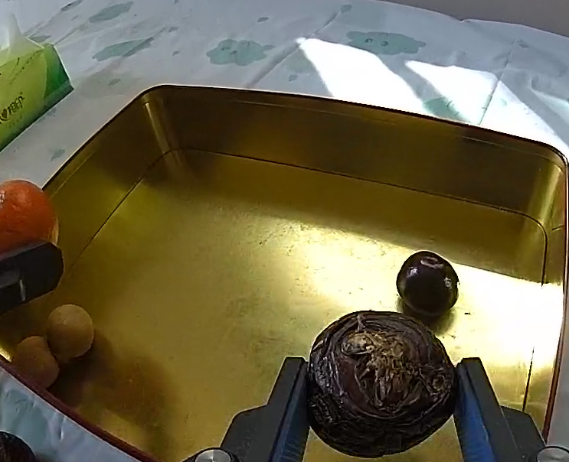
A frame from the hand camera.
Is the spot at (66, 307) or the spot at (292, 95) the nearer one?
the spot at (66, 307)
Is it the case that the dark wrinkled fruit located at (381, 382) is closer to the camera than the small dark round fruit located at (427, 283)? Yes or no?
yes
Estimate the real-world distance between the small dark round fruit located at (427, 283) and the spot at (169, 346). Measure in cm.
11.8 cm
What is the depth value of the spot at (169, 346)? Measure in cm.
20.7 cm
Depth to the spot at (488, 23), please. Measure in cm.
37.5 cm
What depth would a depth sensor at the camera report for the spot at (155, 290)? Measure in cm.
23.0 cm
